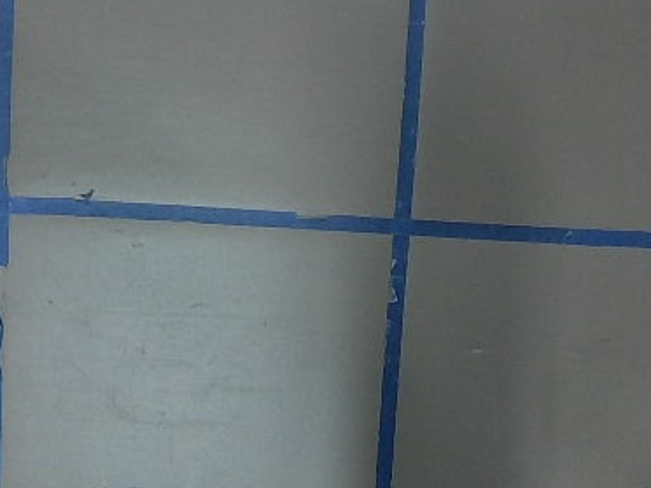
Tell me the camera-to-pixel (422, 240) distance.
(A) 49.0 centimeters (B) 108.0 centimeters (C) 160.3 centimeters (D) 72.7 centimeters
(A)
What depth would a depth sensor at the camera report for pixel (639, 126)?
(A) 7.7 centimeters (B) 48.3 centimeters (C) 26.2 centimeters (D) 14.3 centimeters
(B)
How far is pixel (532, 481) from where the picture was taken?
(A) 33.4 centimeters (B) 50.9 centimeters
(B)
